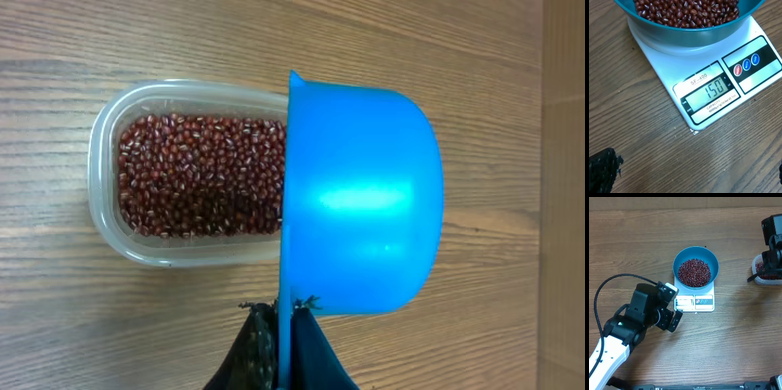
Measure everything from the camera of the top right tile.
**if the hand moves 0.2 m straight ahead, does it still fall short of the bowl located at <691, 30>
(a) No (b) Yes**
a

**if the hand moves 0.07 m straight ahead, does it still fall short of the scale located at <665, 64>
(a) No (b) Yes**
b

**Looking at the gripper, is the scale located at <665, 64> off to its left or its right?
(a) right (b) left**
b

